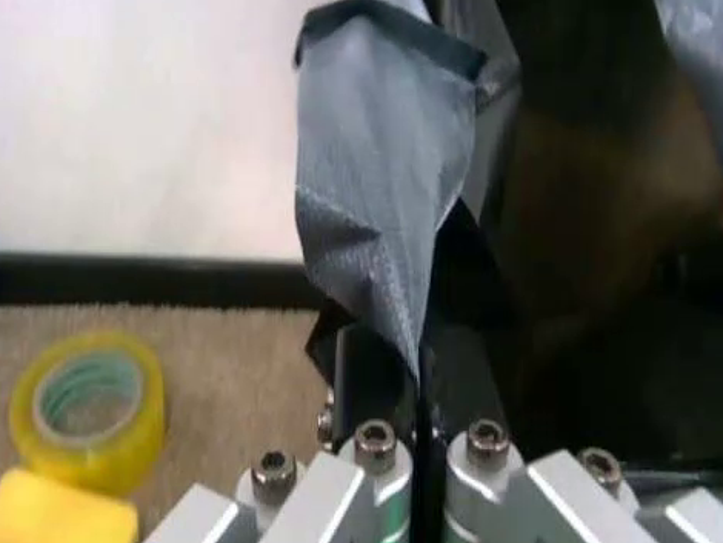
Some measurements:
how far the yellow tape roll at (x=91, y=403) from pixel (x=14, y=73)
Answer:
Roughly 0.230 m
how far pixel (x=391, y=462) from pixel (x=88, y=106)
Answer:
Roughly 0.468 m
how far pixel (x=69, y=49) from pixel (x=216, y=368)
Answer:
Roughly 0.258 m
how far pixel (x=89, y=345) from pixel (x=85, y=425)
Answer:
Roughly 0.056 m
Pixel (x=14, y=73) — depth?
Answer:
Roughly 0.435 m
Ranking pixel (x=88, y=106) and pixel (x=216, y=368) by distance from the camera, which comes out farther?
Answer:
Pixel (x=216, y=368)
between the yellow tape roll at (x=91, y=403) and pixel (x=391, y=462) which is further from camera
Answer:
The yellow tape roll at (x=91, y=403)
